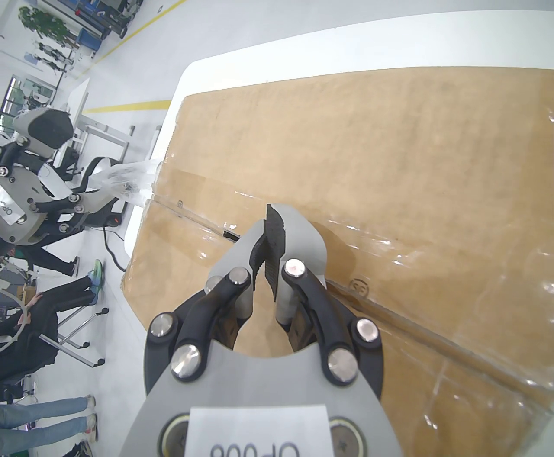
3D dist the spot at pixel column 305, row 171 to the spot at pixel column 427, row 22 (centimetres)	31.1
3D dist the spot at pixel column 185, row 158 to the spot at pixel column 227, row 225 (centimetres)	9.6
3D dist the spot at pixel column 164, row 165 to the spot at pixel column 323, row 108 (centimetres)	18.1
the spot at pixel column 427, row 22 depth (centimetres)	23.5
camera distance difference the spot at pixel column 185, row 158 vs the spot at pixel column 305, row 171 (centimetres)	8.0
the spot at pixel column 164, row 165 farther than the spot at pixel column 323, row 108 by (centimetres)	10.2
the spot at pixel column 227, row 225 observed depth (centimetres)	15.7
